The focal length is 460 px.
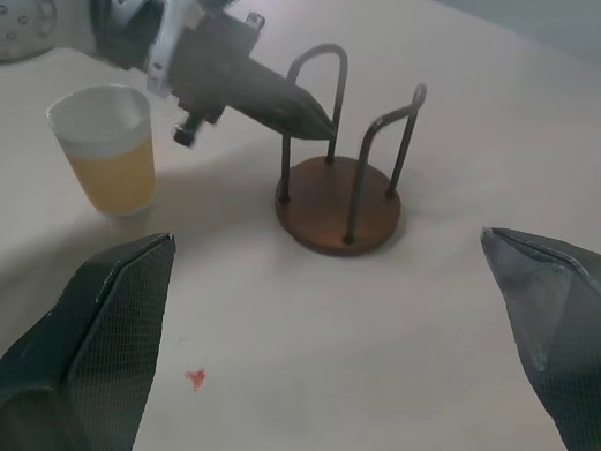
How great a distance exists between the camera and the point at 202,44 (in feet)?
0.888

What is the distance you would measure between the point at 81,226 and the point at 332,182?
215 mm

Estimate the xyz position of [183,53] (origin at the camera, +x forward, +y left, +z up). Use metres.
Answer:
(0.270, 0.071, 0.105)

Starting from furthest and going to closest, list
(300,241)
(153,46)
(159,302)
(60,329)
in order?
(300,241), (153,46), (159,302), (60,329)

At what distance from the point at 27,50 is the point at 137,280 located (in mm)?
259

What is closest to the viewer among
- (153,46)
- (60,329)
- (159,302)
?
(60,329)

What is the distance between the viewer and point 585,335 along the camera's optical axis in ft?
0.234

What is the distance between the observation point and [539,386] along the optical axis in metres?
0.083

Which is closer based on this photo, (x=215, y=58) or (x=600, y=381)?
(x=600, y=381)

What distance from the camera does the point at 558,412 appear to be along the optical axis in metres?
0.078

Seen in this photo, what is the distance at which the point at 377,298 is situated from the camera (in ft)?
1.107

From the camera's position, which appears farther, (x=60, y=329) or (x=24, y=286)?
(x=24, y=286)

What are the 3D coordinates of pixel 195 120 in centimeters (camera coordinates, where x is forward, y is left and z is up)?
(30.9, 7.2, 7.3)

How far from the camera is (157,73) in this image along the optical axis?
271 mm

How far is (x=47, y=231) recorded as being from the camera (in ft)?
1.177

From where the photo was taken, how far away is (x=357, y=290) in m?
0.340

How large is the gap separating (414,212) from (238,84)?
0.635 feet

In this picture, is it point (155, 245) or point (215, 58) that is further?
point (215, 58)

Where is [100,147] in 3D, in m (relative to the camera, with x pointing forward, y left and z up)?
(0.322, 0.144, 0.057)

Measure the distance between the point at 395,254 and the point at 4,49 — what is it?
0.301 meters

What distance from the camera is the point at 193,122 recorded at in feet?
1.020

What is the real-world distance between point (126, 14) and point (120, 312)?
25.4 centimetres

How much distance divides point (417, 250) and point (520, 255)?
288 mm
